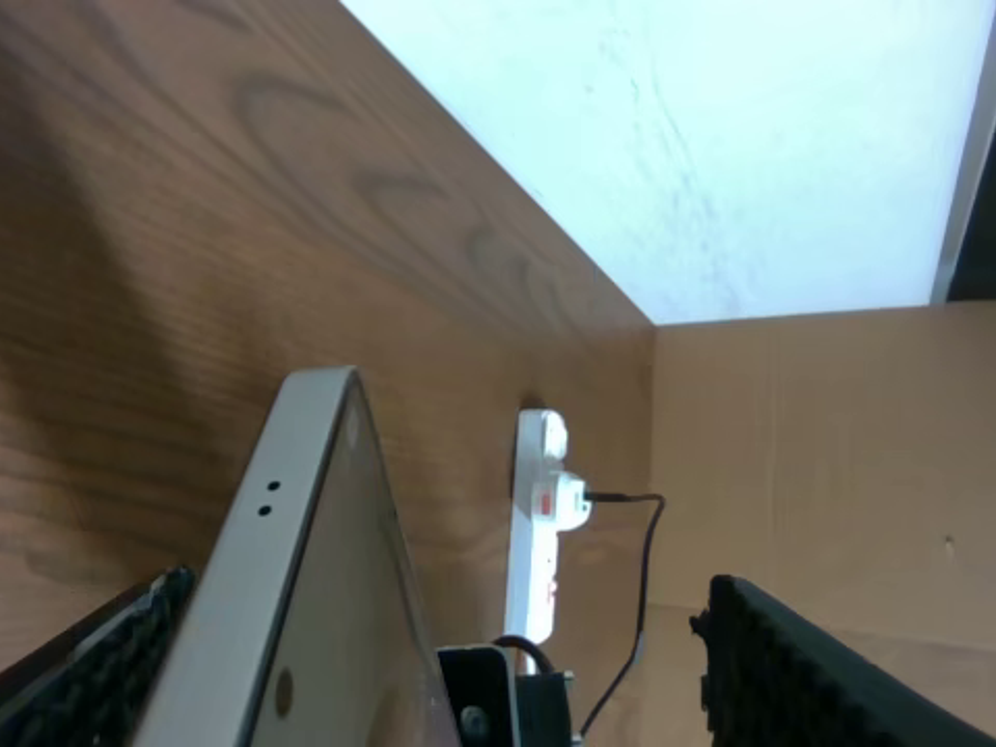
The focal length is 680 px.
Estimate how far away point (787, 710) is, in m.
0.074
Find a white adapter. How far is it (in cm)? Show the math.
Location: (550, 507)
Opposite edges: (510, 524), (575, 528)
Apparent span = sqrt((575 - 510)**2 + (528 - 524)**2) = 65 px
True span ~ 5.8 cm
Distance from the camera = focal length * true span / apparent span = 680 * 5.8 / 65 = 60.7 cm
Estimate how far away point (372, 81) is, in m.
0.458
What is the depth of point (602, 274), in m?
0.868
